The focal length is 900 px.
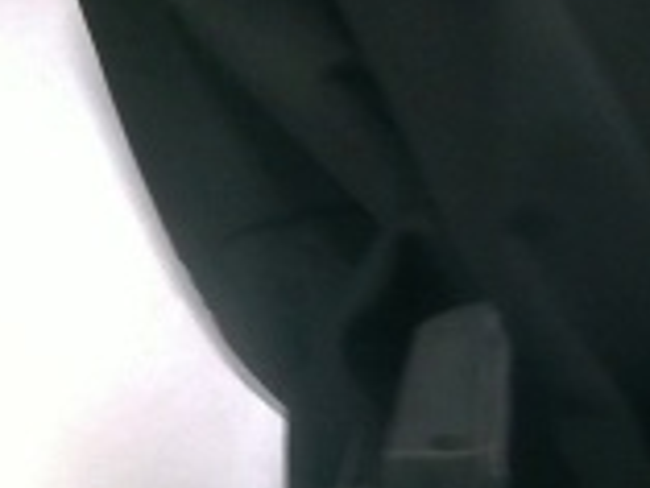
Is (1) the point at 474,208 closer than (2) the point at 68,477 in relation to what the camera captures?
Yes

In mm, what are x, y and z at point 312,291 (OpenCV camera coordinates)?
(-1, 7, 134)

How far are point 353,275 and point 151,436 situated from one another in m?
0.052

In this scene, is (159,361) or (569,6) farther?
(159,361)

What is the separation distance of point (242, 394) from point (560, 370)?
0.072 m

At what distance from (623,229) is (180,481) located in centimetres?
8.3

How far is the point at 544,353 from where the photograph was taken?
0.098m

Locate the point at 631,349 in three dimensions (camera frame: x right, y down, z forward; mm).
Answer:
(36, 12, 101)

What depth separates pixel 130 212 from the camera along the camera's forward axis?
0.190m

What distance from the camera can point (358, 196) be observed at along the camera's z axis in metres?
0.133

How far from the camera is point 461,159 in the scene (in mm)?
118

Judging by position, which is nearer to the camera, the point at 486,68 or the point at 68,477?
the point at 486,68

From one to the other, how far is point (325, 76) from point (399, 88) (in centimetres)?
2.1

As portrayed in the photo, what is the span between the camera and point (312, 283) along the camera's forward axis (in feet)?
0.443

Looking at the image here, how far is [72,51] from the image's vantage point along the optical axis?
228mm

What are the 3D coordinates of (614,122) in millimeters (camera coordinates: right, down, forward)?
(37, -16, 111)

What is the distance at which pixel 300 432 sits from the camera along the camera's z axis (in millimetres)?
136

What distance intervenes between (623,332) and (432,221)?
1.16 inches

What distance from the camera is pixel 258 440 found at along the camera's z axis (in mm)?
150

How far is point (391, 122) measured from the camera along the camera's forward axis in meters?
0.134

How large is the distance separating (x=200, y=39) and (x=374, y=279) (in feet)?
0.247
